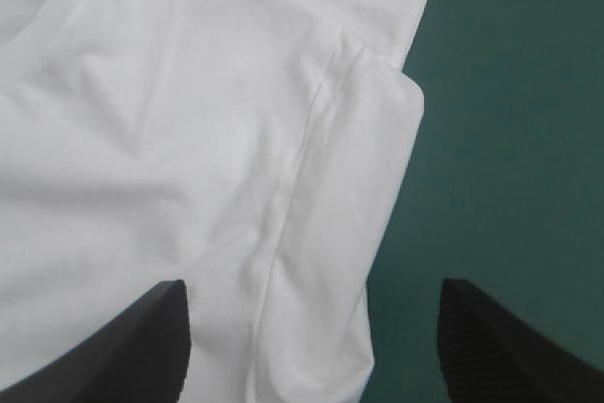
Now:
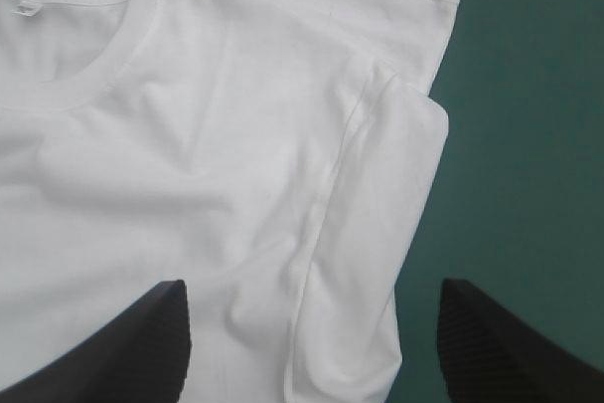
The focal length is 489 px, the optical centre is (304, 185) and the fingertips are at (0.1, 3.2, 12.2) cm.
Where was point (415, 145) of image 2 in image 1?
[388, 127]
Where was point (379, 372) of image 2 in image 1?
[350, 377]
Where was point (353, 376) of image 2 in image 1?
[321, 382]
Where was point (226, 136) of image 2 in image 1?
[178, 117]
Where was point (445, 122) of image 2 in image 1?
[421, 102]
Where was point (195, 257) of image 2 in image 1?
[146, 254]
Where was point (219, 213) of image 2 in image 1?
[171, 204]
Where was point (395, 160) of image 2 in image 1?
[366, 144]
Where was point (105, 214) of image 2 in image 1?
[43, 206]
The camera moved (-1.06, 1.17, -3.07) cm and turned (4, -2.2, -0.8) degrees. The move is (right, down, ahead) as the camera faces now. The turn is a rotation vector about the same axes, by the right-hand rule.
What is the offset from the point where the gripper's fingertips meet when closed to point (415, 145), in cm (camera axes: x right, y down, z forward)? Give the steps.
Same point in image 1: (388, 127)
Lens distortion: small
Without the rotation = (388, 127) rotated by (-4, 2.2, 0.8) degrees = (408, 162)
Shift in y = 162 - 145 = 17 px
Pixels from centre = 162 - 185 = -23 px
Depth = (focal length × move down - pixels from centre × move ahead) / shift = (489 × 1.17 - (-23) × (-3.07)) / 17 = (572.13 - 70.61) / 17 = 501.52 / 17 = 29.5 cm
Right of the camera = (x - centre x) × depth / focal length = (415 - 304) × 29.5 / 489 = 6.7 cm
Down from the camera = (y - centre y) × depth / focal length = (145 - 185) × 29.5 / 489 = -2.4 cm
From the fingertips = (right, down, depth) - fingertips = (6.7, -2.4, 29.5) - (0.1, 3.2, 12.2) = (6.6, -5.6, 17.3) cm
Between the fingers? no
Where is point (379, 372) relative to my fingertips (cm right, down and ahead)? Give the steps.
Same point in image 1: (350, 377)
Lens distortion: small
Without the rotation = (350, 377) rotated by (-4, 2.2, 0.8) degrees = (368, 419)
Shift in y = 419 - 372 = 47 px
Pixels from centre = 419 - 185 = 234 px
Depth = (focal length × move down - pixels from centre × move ahead) / shift = (489 × 1.17 - 234 × (-3.07)) / 47 = (572.13 - (-718.38)) / 47 = 1290.51 / 47 = 27.5 cm
Right of the camera = (x - centre x) × depth / focal length = (379 - 304) × 27.5 / 489 = 4.2 cm
Down from the camera = (y - centre y) × depth / focal length = (372 - 185) × 27.5 / 489 = 10.5 cm
From the fingertips = (right, down, depth) - fingertips = (4.2, 10.5, 27.5) - (0.1, 3.2, 12.2) = (4.1, 7.3, 15.3) cm
Between the fingers? no
